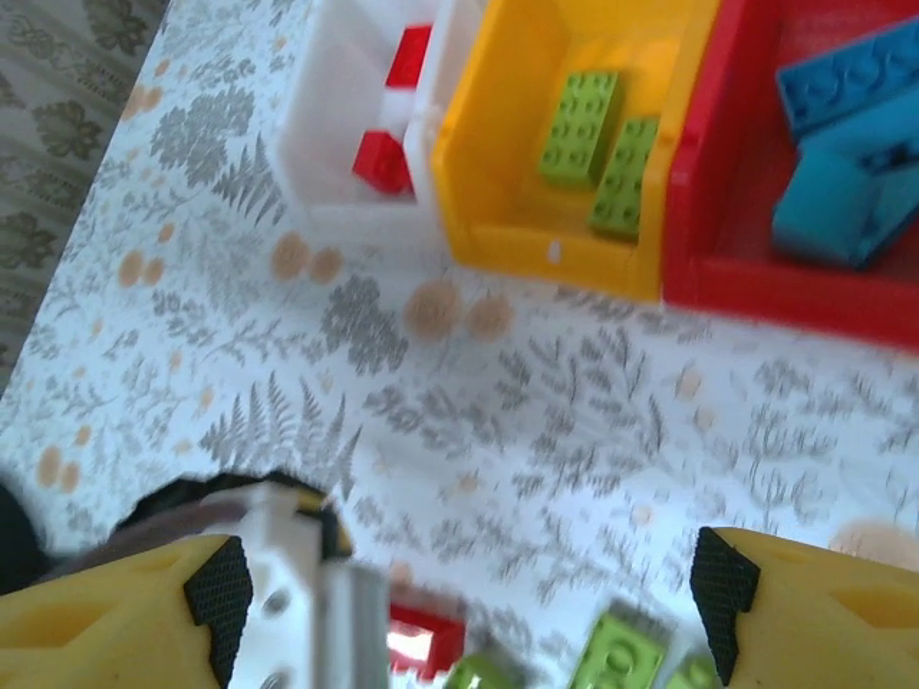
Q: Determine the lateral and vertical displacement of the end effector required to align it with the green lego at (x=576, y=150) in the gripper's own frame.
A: The gripper should go 6.3 centimetres right and 3.8 centimetres up.
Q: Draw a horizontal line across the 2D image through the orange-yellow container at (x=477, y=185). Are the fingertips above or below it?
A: In the 2D image, the fingertips are below the orange-yellow container at (x=477, y=185).
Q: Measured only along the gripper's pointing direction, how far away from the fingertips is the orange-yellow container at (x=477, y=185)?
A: 24.9 centimetres forward.
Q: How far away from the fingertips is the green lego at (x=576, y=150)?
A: 26.7 centimetres, roughly.
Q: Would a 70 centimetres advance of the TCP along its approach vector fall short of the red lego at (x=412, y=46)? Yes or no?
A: No.
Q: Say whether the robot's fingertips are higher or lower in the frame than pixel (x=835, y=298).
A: The robot's fingertips are lower in the frame.
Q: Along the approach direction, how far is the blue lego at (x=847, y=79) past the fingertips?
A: The blue lego at (x=847, y=79) is 20.6 centimetres ahead.
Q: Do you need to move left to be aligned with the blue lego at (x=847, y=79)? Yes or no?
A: No.
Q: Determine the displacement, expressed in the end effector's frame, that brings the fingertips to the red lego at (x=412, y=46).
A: Using the gripper's own axes, the move from the fingertips to the red lego at (x=412, y=46) is 3.4 centimetres left, 9.6 centimetres up and 37.2 centimetres forward.
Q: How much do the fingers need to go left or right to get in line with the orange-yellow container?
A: Should be 0.8 centimetres right.
